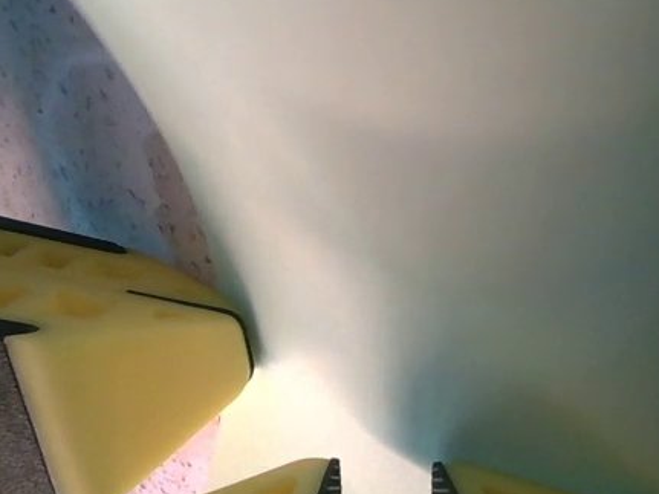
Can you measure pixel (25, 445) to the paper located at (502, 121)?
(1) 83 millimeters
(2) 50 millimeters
1
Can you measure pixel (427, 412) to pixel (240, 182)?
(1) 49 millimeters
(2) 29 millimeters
1
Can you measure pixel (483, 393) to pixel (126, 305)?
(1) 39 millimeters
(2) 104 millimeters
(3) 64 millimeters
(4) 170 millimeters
3
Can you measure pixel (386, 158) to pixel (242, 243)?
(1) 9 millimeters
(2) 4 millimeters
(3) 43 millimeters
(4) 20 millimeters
3
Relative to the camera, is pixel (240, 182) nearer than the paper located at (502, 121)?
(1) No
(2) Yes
1
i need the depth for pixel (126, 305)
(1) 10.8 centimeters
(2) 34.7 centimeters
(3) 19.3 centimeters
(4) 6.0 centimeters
1
